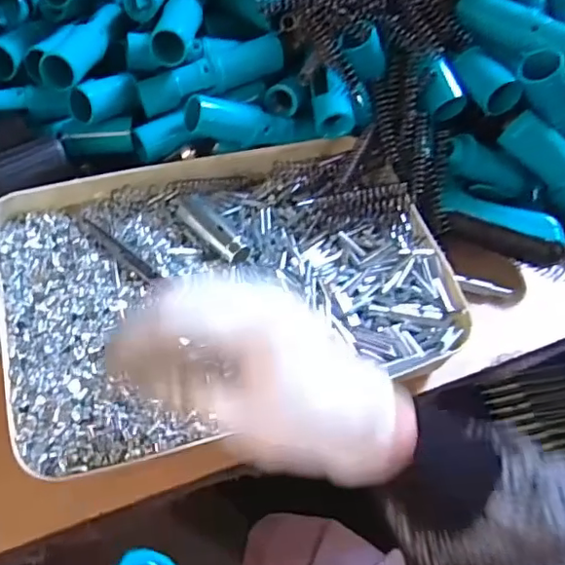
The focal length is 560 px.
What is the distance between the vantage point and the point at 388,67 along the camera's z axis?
48.9 cm

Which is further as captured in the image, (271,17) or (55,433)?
(271,17)

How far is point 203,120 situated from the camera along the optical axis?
1.430 ft

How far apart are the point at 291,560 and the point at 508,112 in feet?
1.429

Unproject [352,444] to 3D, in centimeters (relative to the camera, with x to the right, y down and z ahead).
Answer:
(3.0, 7.5, 26.3)

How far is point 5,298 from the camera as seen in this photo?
1.257 feet

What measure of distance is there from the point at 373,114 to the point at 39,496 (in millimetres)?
394

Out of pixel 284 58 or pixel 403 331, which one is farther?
pixel 284 58

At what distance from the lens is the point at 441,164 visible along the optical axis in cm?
48.0

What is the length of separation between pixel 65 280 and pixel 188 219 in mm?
106

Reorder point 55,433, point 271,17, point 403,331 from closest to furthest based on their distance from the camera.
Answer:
1. point 55,433
2. point 403,331
3. point 271,17

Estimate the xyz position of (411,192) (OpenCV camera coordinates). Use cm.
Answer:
(9.9, -7.1, 47.0)

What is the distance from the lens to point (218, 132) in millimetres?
451

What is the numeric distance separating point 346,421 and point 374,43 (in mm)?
329

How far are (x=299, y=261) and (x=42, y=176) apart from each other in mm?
213

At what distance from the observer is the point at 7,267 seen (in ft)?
1.306

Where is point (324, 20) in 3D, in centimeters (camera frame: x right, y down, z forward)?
(2.9, -19.9, 44.4)

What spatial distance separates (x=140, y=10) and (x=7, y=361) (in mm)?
315

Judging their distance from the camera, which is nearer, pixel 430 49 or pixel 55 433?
pixel 55 433

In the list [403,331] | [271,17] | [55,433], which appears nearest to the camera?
[55,433]

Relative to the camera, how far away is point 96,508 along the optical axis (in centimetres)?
36.4

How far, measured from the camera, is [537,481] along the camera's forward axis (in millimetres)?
288

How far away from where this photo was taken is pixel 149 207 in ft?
1.515
